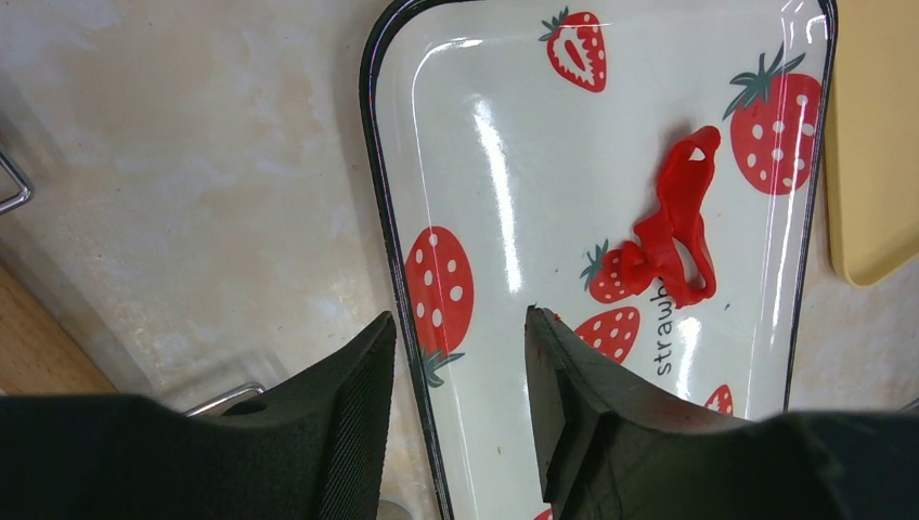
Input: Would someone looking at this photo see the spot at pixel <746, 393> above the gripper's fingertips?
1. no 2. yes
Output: 1.
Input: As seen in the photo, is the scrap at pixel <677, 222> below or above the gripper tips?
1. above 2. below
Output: 1.
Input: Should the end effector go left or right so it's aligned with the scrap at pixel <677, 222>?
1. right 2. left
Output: 1.
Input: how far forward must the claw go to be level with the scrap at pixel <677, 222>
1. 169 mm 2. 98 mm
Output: 2.
